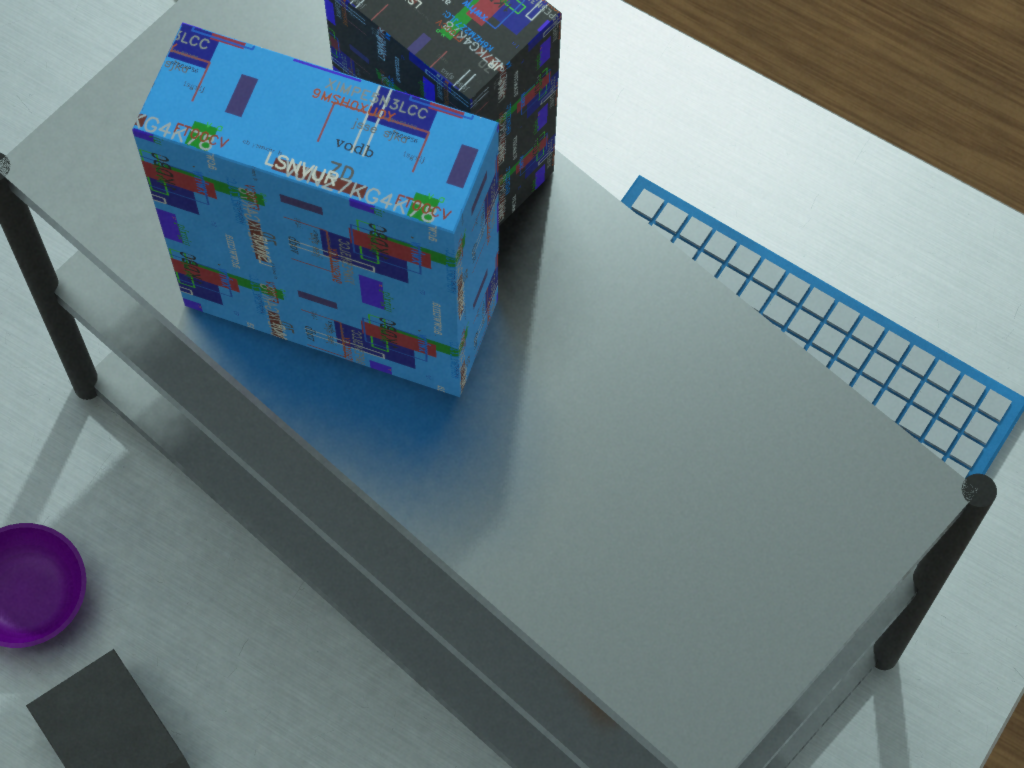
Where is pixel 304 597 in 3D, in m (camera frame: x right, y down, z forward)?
(-0.132, 0.136, 1.501)

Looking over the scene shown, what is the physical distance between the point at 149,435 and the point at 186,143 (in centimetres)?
50.5

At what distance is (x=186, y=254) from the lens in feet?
3.817

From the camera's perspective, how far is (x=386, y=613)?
4.857 feet

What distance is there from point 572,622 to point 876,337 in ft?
1.516

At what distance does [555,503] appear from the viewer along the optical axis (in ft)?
3.909

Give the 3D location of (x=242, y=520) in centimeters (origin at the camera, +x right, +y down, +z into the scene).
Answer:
(-17.2, 8.7, 150.4)

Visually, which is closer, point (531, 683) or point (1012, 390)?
point (531, 683)

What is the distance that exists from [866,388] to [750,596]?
1.297ft

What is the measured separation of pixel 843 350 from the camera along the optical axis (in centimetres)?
154.9

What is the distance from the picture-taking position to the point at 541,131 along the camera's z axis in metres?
1.201

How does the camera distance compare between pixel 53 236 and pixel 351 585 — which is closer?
pixel 351 585

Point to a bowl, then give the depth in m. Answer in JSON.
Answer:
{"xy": [37, 584], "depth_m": 1.499}

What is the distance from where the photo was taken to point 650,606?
1.172m

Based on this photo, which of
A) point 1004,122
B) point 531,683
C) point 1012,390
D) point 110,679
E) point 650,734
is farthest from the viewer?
point 1004,122

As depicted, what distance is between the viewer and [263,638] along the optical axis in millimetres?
1491

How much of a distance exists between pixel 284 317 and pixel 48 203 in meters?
0.156

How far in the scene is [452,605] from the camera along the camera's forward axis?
4.353 ft
